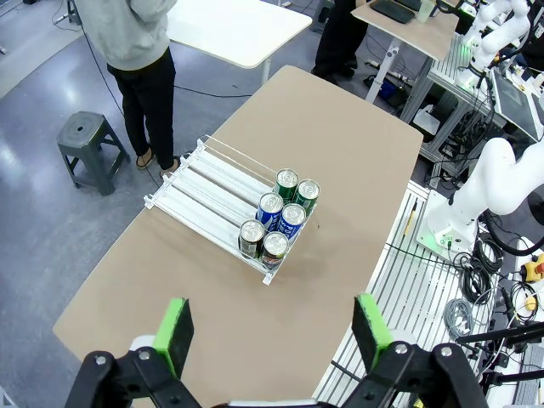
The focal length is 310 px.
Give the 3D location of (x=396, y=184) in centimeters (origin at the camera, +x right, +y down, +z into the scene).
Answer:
(38.1, -6.6, 90.1)

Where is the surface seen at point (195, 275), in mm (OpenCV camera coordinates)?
(-186, 165, 694)

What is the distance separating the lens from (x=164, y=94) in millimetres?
1262

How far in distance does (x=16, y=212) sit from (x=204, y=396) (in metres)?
1.91

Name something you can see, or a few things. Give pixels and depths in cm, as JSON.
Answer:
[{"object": "dispenser", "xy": [213, 182], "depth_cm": 81.6}, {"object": "cans", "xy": [276, 217], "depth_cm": 66.6}, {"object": "grey stool", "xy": [86, 144], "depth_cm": 137.8}]

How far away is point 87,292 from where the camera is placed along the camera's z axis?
2.070 feet

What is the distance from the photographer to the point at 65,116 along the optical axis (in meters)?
1.96

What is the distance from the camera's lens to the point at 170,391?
3.30 inches

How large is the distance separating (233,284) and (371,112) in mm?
773

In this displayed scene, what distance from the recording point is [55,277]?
1.41 meters

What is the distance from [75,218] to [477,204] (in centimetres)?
201.9

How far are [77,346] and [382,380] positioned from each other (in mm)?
743

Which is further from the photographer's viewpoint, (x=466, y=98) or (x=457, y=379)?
(x=466, y=98)

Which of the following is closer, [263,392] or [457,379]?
[457,379]

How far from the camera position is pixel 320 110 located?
3.305 feet

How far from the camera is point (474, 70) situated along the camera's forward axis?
1.43 metres

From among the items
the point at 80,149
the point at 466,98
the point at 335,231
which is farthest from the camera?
the point at 466,98

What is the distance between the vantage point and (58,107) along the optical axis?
2000mm
